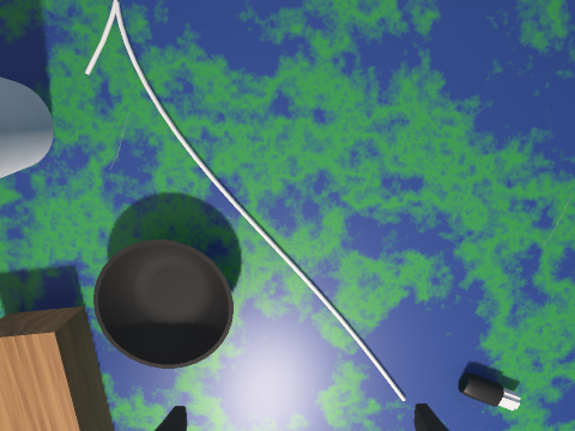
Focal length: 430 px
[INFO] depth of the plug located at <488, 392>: 304 millimeters
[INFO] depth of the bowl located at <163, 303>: 307 millimeters
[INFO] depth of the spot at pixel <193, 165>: 288 millimeters
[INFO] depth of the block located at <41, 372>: 284 millimeters
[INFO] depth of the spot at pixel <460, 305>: 304 millimeters
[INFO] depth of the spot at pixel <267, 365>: 320 millimeters
